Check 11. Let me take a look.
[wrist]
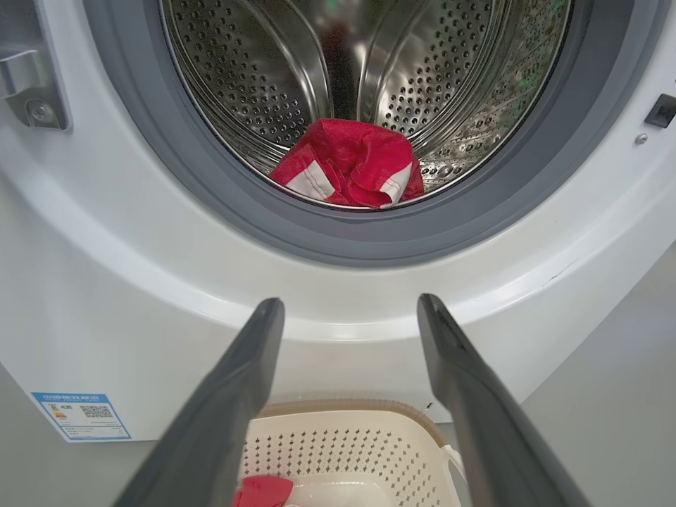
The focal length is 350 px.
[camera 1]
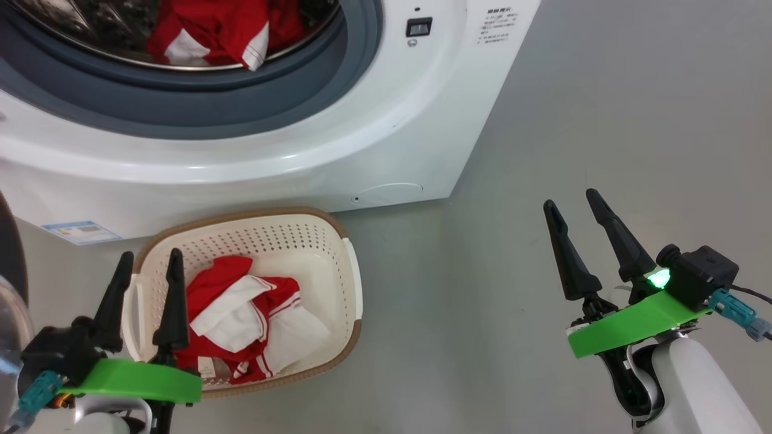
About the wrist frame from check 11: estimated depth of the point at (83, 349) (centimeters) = 27.7
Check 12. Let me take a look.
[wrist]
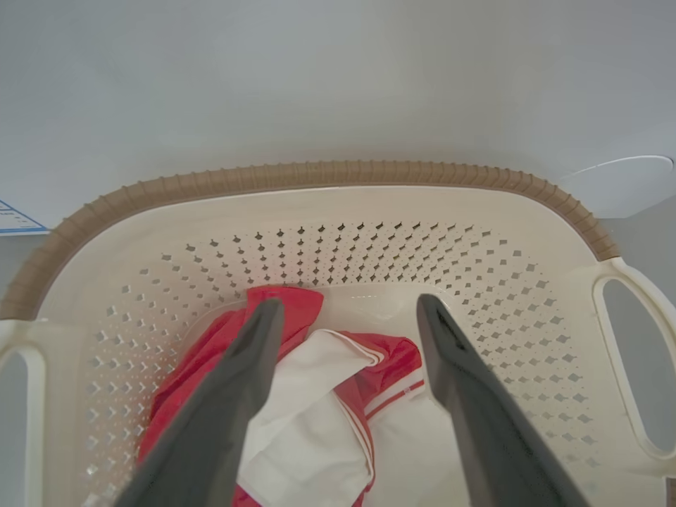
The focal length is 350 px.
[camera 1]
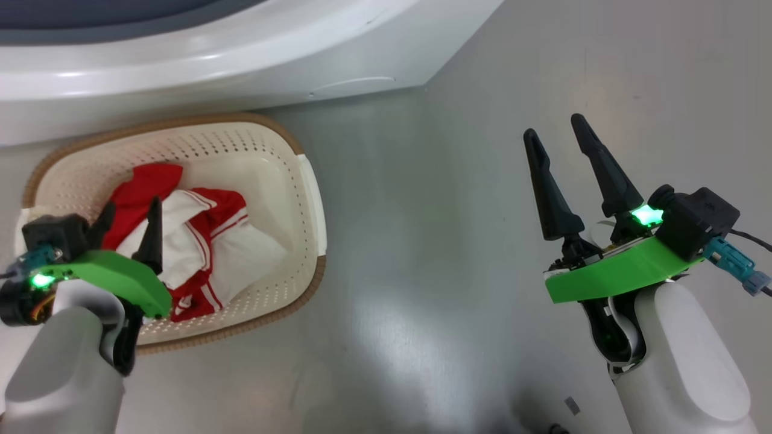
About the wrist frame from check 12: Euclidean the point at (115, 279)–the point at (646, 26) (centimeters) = 25.9
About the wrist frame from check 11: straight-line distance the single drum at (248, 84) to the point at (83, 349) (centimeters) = 39.0
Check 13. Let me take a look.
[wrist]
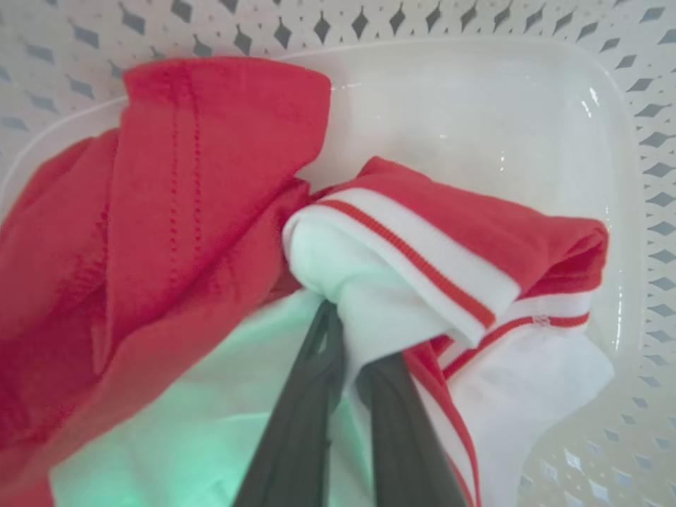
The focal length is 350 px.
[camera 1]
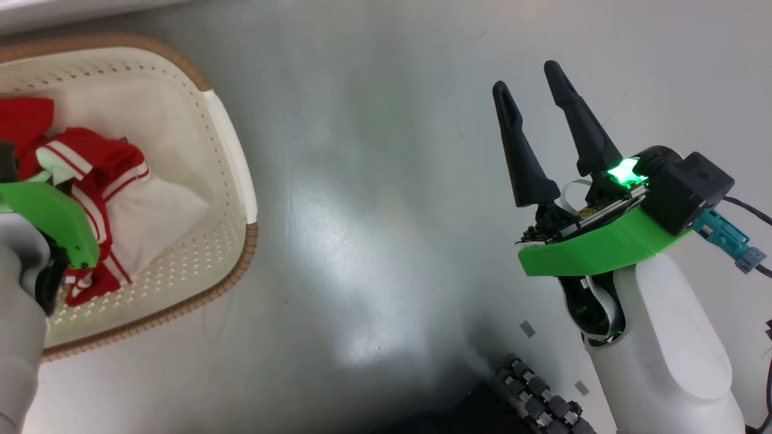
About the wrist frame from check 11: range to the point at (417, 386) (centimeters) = 39.3
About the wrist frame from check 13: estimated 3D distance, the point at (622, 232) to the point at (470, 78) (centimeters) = 7.9
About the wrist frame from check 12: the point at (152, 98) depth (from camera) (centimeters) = 12.8
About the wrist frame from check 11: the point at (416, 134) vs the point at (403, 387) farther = point at (416, 134)
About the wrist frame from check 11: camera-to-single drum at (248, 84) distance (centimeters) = 49.2
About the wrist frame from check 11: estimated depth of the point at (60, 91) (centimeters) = 17.4
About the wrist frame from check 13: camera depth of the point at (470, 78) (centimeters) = 11.3
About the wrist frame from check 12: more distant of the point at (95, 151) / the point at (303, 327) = point at (303, 327)
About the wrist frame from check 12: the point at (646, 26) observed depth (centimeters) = 11.9
